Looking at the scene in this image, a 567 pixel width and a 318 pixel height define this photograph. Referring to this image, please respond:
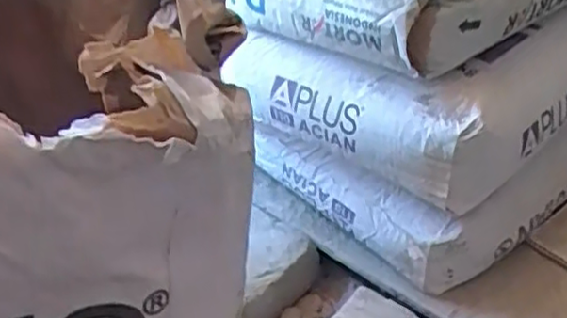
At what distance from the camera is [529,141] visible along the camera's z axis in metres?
0.764

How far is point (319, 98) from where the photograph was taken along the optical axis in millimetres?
803

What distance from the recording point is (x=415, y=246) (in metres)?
0.791

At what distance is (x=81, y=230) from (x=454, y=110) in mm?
458

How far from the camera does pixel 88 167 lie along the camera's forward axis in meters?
0.334

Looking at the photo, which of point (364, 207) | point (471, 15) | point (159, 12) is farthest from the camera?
point (364, 207)

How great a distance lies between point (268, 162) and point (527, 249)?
350 mm

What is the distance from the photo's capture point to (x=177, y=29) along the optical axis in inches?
17.23

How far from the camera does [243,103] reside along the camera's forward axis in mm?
452

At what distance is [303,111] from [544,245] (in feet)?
1.114

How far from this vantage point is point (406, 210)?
809 mm

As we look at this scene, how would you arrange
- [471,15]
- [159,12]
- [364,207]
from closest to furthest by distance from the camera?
1. [159,12]
2. [471,15]
3. [364,207]

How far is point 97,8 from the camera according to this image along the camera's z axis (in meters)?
0.496

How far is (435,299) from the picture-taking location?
849 millimetres

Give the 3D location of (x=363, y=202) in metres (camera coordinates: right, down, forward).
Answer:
(0.095, 0.052, 0.843)

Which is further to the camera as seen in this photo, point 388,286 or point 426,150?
point 388,286

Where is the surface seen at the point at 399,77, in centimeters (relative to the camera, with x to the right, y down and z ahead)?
(12.5, -8.7, 75.4)

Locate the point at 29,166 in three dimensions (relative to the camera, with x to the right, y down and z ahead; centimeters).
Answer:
(-11.2, 0.3, 31.8)

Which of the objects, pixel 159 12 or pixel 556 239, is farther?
pixel 556 239

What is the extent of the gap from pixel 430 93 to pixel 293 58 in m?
0.180

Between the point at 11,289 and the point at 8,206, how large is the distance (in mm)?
50

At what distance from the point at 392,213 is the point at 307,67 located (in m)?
0.196
